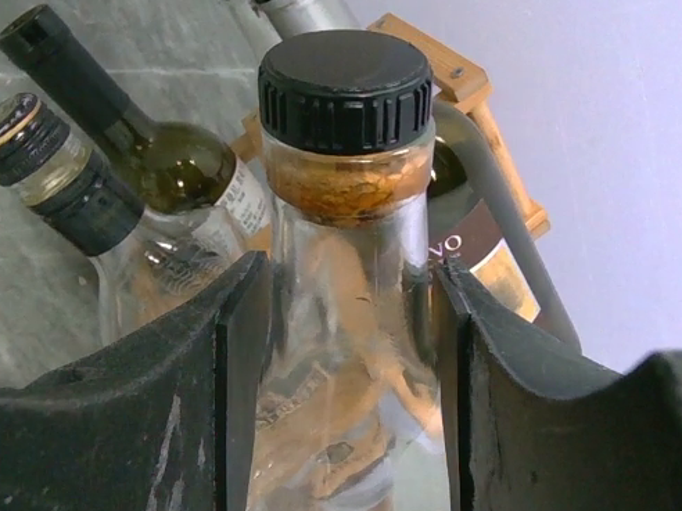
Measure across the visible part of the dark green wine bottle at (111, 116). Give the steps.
Actual size: about 14.9 cm
Edge pixels: (2, 31), (258, 230)
Size in pixels = sqrt((258 - 2)^2 + (230 - 31)^2) = 324 px
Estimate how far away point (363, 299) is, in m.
0.13
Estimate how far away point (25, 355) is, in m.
0.33
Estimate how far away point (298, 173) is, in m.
0.11
